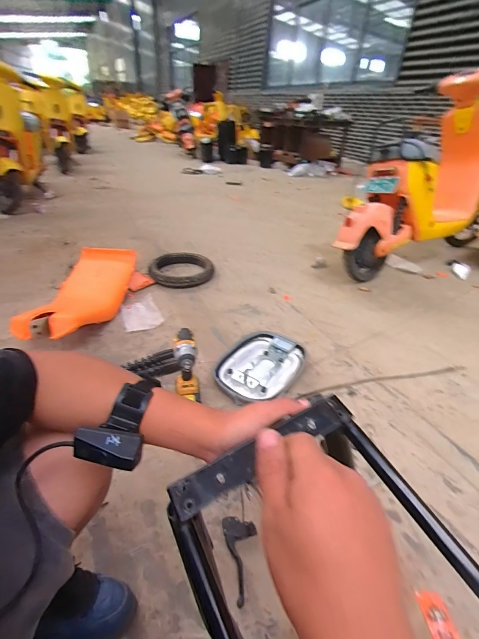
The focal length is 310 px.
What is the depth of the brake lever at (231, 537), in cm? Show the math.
Opposite edges: (225, 517), (242, 607)
Real size ~ 20.2 cm
Apparent size = sqrt((242 - 225)**2 + (607 - 517)**2) = 92 px
Distance = focal length * real size / apparent size = 310 * 20.2 / 92 = 68.1 cm
